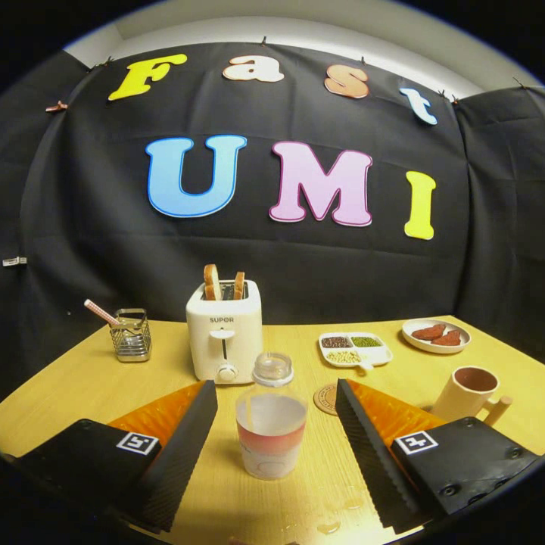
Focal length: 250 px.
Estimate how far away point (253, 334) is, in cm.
37.0
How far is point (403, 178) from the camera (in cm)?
78.5
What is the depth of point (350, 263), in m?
0.791
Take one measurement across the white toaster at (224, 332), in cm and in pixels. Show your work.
True size ≈ 11.3 cm
Edges: (189, 335), (262, 330)
Size in pixels = sqrt((262 - 189)^2 + (335 - 330)^2) = 73 px
